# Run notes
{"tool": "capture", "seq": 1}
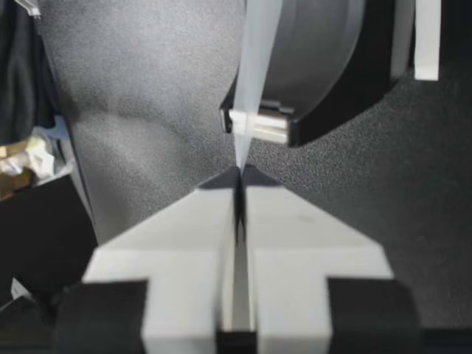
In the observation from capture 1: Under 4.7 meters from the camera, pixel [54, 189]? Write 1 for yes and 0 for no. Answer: 1
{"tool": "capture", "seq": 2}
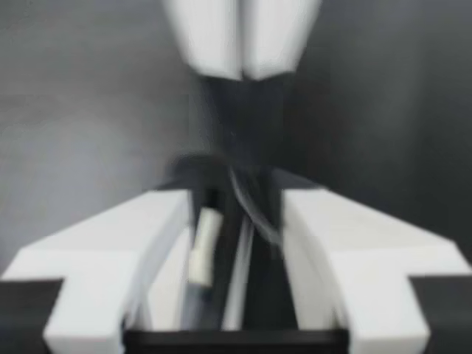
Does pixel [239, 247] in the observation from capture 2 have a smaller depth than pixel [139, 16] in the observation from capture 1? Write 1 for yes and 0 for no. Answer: 0
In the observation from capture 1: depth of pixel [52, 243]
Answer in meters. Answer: 2.45 meters
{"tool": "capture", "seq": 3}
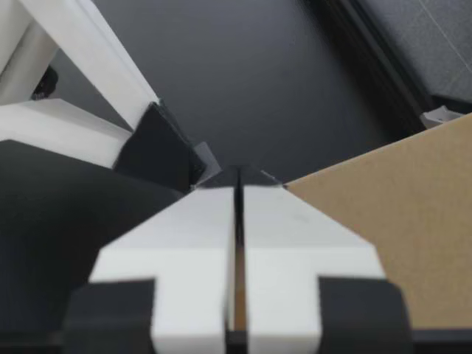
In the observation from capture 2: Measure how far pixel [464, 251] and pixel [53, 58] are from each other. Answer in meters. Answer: 0.37 meters
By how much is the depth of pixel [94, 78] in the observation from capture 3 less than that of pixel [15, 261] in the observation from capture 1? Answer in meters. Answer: 2.23 meters
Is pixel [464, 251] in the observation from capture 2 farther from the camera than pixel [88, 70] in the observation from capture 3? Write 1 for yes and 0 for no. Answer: 1
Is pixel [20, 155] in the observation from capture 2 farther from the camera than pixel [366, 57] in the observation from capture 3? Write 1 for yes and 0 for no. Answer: 1
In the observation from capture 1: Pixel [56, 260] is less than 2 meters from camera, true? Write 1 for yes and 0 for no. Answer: 0
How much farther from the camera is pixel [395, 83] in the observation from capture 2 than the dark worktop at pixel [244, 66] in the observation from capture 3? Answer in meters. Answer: 0.05 meters
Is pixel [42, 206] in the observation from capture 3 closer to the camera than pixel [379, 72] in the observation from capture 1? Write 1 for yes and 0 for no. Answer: 0
